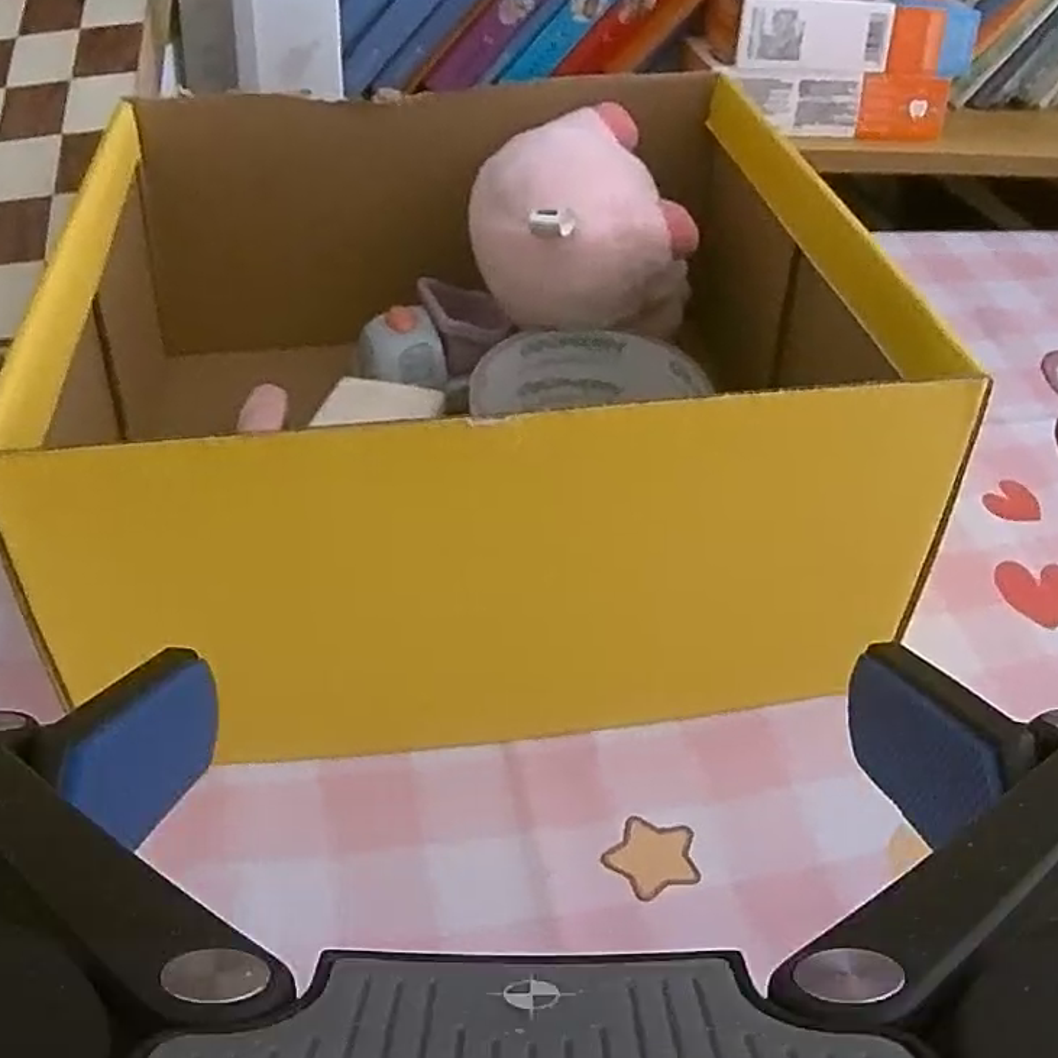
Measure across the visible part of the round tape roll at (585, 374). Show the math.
True size ≈ 7.7 cm
Edges: (469, 379), (688, 357)
Size in pixels = √((688 − 469)² + (379 − 357)²) = 220 px
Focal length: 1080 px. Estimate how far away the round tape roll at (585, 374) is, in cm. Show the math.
Distance from the camera = focal length × true size / size in pixels = 1080 × 7.7 / 220 = 37.8 cm
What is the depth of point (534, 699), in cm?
28.7
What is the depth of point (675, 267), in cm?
37.7
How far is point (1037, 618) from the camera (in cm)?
34.0
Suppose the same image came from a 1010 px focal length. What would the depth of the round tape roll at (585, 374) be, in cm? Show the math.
Distance from the camera = focal length × true size / size in pixels = 1010 × 7.7 / 220 = 35.4 cm
